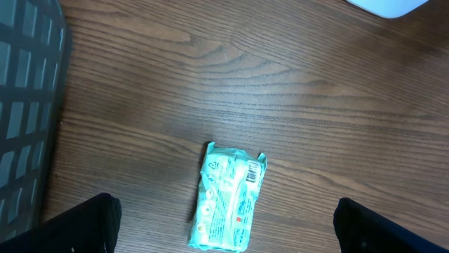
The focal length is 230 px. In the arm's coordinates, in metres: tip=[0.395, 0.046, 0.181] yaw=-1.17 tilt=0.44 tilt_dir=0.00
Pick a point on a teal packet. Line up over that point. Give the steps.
Teal packet: at (233, 171)
Going straight down, the gripper lands at: (197, 145)
Error right in the image ~ 0.040 m
Error up in the image ~ -0.028 m
Image right, in the arm's axes = (cos(yaw), sin(yaw)) = (cos(-1.17), sin(-1.17)) = (0.390, -0.921)
Image up, in the arm's axes = (-sin(yaw), cos(yaw)) = (0.921, 0.390)
Move = error right * image right + error up * image up = 0.040 * (0.390, -0.921) + (-0.028) * (0.921, 0.390) = (-0.010, -0.048) m
New position = tip + move = (0.395, 0.046) + (-0.010, -0.048) = (0.385, -0.002) m
Length of the move = sqrt((-0.010)**2 + (-0.048)**2) = 0.049 m
Lined up to begin with (within 0.02 m)? 0.049 >= 0.02, so no
